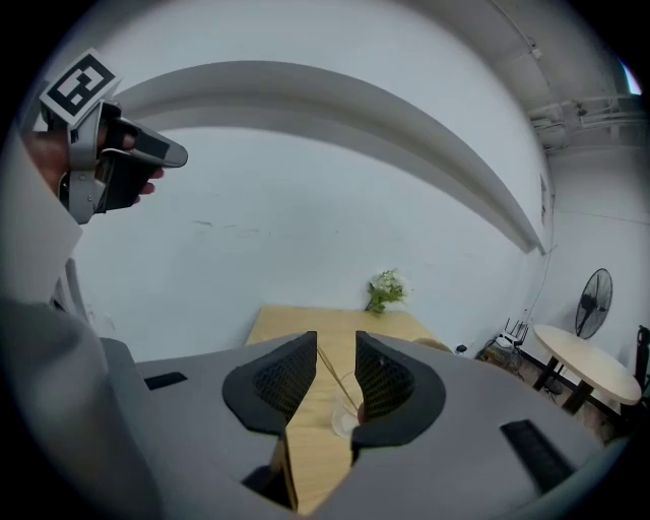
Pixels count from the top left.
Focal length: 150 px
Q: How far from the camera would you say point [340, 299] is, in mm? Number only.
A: 571
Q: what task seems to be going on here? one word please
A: stirring
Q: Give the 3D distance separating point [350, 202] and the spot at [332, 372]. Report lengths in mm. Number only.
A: 497
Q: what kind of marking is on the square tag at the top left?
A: it has a blocky black and white pattern, like a printed tracking marker.
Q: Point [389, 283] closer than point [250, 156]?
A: no
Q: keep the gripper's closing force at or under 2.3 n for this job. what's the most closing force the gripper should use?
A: it should use no more than 2.3 n.
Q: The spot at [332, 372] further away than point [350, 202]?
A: no
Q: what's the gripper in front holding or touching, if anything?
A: it seems to have a thin stick-like thing between its jaws, by a clear cup.
